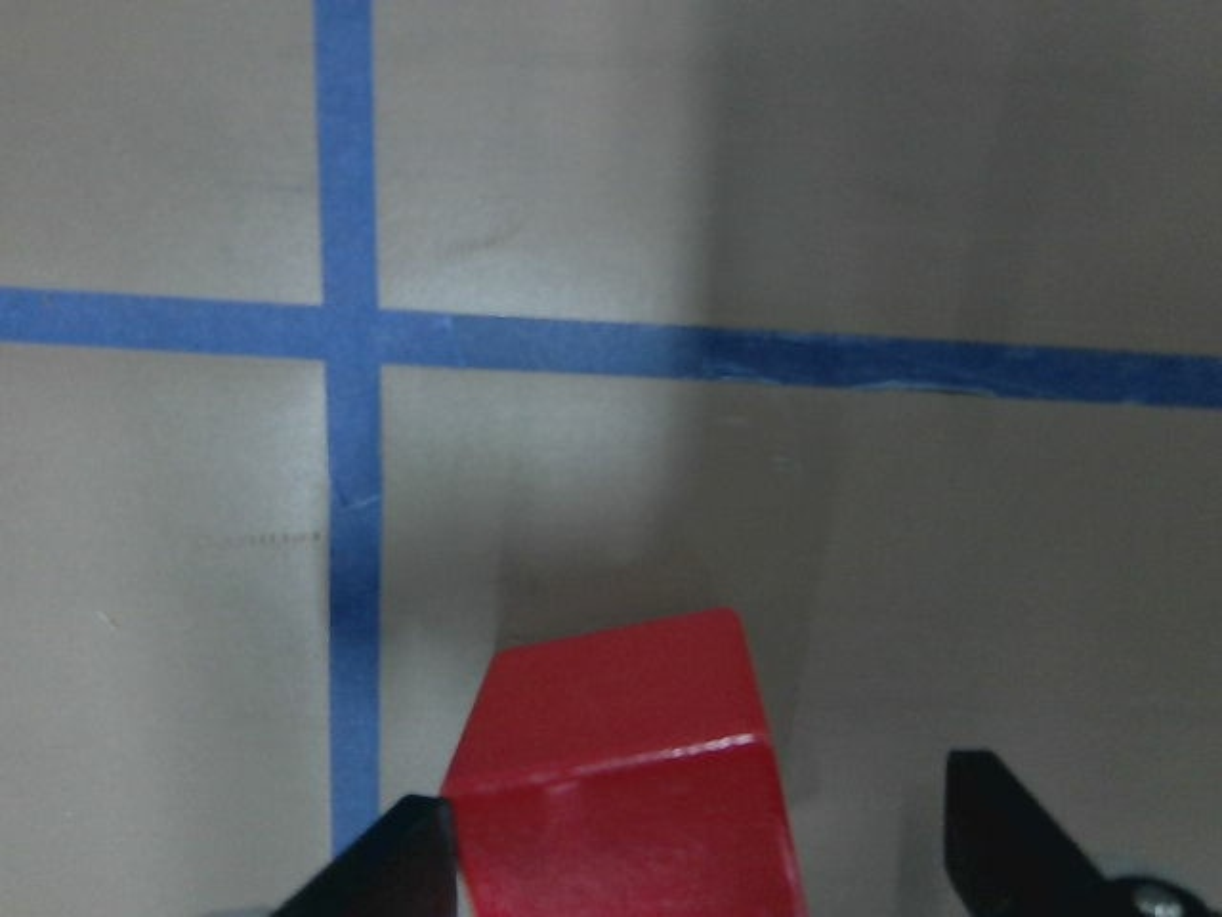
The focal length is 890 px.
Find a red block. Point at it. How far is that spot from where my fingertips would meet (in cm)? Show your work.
Where the fingertips would meet: pixel (684, 779), depth ≈ 16.0 cm
Red block: pixel (613, 788), depth ≈ 12.8 cm
Ahead = object depth - fingertip depth = 12.8 - 16.0 = -3.2 cm
Right of the fingertips ≈ -1.3 cm
Down from the fingertips ≈ -1.0 cm
Straight-line distance = sqrt(ahead^2 + right^2 + down^2) = sqrt((-3.2)^2 + (-1.3)^2 + (-1.0)^2) = 3.6 cm
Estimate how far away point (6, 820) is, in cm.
18.2
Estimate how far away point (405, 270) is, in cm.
16.0
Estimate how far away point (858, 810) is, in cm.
18.4
